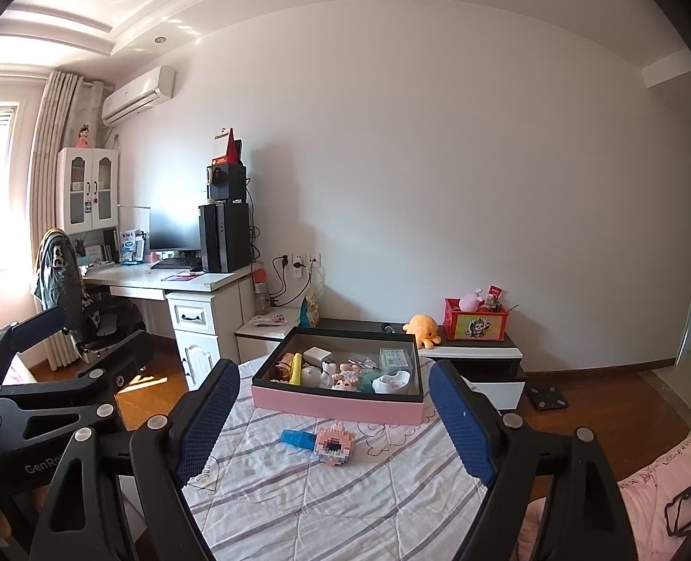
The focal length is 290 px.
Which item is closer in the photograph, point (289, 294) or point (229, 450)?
point (229, 450)

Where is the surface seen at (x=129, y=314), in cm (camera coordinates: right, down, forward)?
(-147.1, 22.6, 154.6)

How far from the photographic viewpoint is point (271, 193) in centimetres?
162.3

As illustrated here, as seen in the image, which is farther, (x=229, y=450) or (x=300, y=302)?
(x=300, y=302)

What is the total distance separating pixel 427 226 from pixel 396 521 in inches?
57.55

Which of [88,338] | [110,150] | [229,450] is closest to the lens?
[229,450]

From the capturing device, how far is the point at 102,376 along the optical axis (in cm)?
8.1

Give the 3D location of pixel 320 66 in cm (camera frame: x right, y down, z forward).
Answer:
(-13.7, -132.2, 140.8)

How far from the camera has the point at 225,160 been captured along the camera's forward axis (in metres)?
1.349

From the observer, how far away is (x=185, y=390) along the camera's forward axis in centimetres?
149.7

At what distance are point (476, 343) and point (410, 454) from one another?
117.2cm

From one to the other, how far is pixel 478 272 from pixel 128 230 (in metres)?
2.640

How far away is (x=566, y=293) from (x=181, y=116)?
9.550 ft

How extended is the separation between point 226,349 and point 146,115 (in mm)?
2047

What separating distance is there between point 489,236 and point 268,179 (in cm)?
132.8

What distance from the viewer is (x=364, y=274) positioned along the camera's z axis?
1.634 meters

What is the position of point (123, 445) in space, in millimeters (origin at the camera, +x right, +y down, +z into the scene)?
(-68, 50, 57)

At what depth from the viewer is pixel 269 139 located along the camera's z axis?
155.9cm

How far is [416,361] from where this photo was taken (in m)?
0.520

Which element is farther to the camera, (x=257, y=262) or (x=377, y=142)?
(x=257, y=262)

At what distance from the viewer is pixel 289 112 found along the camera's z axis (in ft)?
4.937

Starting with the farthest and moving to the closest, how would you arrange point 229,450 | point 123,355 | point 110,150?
point 110,150 > point 229,450 > point 123,355

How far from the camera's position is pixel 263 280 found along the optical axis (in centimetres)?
161.8
